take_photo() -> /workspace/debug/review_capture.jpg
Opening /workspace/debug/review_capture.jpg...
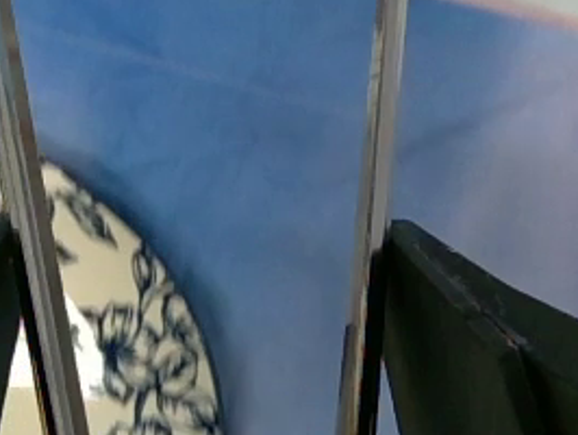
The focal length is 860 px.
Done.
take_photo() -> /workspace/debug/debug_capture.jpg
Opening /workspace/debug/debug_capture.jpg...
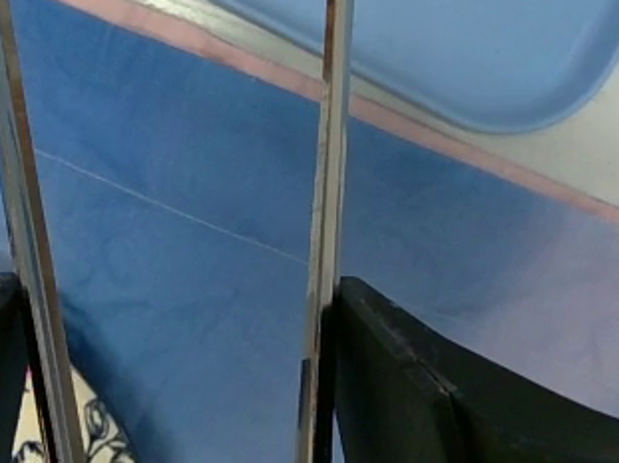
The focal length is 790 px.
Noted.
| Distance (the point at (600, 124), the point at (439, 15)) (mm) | 62 |
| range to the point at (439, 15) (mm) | 248 |
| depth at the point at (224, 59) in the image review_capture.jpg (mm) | 304 |
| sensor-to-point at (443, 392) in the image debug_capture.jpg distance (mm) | 91 |
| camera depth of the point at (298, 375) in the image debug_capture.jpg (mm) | 266 |
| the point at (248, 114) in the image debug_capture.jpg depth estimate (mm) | 247 |
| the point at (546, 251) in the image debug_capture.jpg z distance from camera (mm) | 269 |
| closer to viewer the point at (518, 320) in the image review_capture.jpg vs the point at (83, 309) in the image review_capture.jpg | point at (518, 320) in the image review_capture.jpg |
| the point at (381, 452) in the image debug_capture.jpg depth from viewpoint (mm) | 109 |
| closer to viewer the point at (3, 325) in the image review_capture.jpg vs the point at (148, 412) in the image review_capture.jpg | point at (3, 325) in the image review_capture.jpg |
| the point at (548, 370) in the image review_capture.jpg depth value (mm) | 83 |
